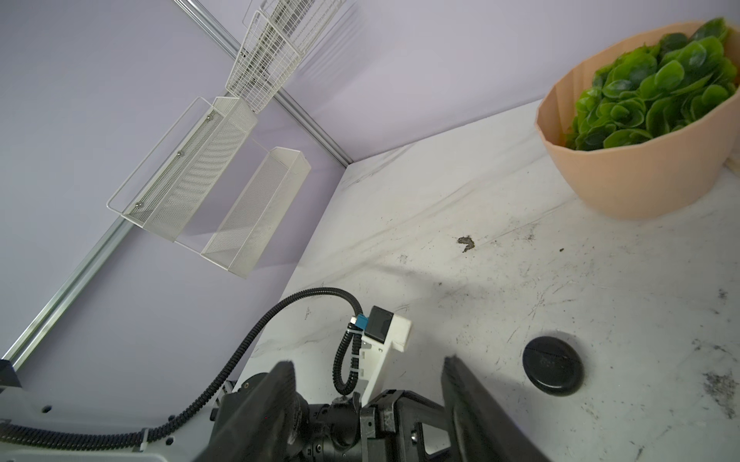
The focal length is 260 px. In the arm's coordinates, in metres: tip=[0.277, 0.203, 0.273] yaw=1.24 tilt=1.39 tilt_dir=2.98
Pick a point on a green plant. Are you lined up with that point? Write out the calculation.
Green plant: pixel (666, 82)
Where the gripper would land, going straight down: below the picture
Offset right in the picture ≈ 0.213 m
Offset up in the picture ≈ 0.185 m
Picture right, in the arm's axes = (cos(yaw), sin(yaw)) = (cos(1.24), sin(1.24)) = (0.325, 0.946)
Picture up, in the arm's axes = (-sin(yaw), cos(yaw)) = (-0.946, 0.325)
Move = offset right * picture right + offset up * picture up = 0.213 * (0.325, 0.946) + 0.185 * (-0.946, 0.325) = (-0.106, 0.262) m
Target = tip + move = (0.277, 0.203) + (-0.106, 0.262) = (0.171, 0.465) m
Length of the move = sqrt((-0.106)^2 + 0.262^2) = 0.283 m
Lined up (within 0.02 m)? 0.283 >= 0.02, so no
